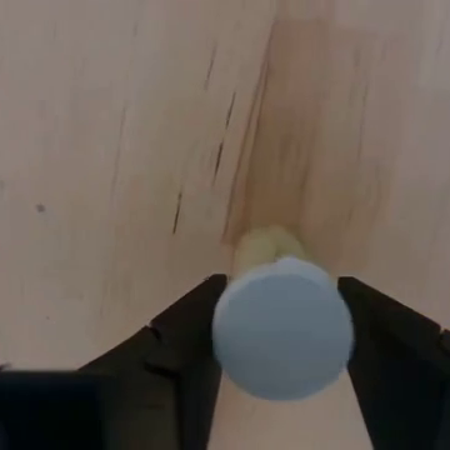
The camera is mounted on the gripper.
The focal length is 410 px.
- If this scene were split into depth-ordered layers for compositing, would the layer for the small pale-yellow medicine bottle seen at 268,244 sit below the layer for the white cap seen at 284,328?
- yes
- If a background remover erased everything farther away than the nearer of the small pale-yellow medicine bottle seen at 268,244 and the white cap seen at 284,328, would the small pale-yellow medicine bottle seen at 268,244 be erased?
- yes
